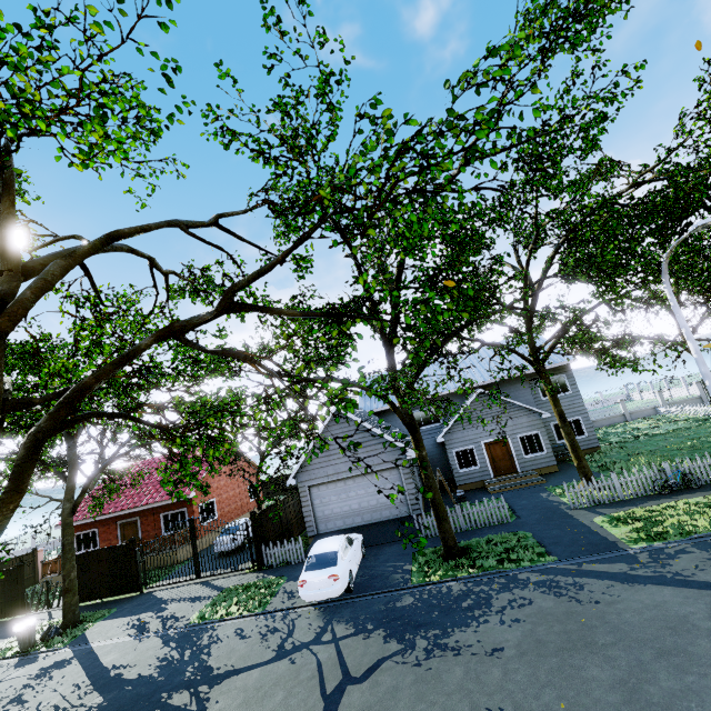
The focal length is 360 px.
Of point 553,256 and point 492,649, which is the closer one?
point 492,649

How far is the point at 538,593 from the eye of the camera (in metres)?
9.57

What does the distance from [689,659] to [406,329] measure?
7.95 m

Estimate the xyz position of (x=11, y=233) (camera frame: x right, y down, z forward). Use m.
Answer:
(-6.59, -2.33, 6.82)

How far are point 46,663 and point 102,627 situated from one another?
6.93 feet

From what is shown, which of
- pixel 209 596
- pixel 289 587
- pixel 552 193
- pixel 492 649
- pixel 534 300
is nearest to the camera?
pixel 492 649

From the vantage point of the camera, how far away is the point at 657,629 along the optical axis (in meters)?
7.27

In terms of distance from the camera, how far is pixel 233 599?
45.2ft

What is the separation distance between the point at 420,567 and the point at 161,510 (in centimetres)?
1944

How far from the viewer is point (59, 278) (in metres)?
6.50

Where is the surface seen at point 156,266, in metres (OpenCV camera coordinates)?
(-6.47, -2.90, 11.54)

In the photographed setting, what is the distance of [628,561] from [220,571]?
54.6 feet

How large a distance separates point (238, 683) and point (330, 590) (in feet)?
11.7

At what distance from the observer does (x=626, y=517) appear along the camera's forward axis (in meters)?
12.8

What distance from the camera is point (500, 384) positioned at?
83.5ft

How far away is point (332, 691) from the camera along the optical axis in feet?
25.5

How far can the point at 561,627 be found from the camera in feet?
26.3

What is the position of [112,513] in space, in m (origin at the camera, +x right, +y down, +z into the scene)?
(-16.49, 10.76, 24.16)

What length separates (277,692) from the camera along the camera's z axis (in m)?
8.16

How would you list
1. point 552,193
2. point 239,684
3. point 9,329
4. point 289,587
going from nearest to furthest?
1. point 9,329
2. point 239,684
3. point 552,193
4. point 289,587

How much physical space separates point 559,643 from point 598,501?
9.19 metres

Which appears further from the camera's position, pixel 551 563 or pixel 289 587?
pixel 289 587

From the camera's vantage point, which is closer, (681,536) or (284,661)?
(284,661)
